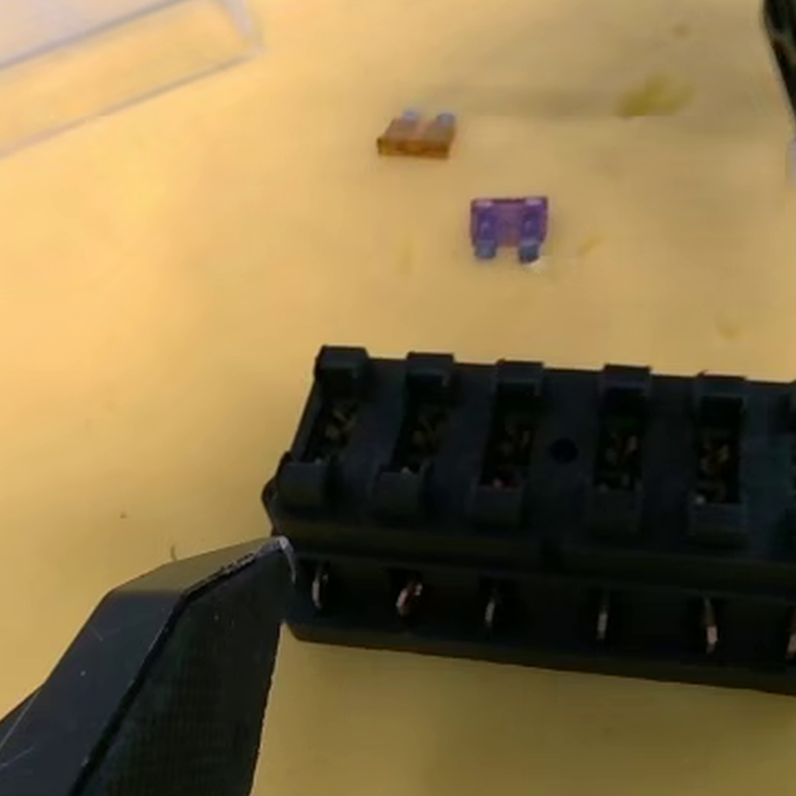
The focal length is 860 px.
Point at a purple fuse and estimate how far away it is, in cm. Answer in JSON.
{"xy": [510, 224], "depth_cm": 19.9}
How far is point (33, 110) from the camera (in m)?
0.241
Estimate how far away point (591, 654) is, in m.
0.141
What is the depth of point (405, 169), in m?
0.220
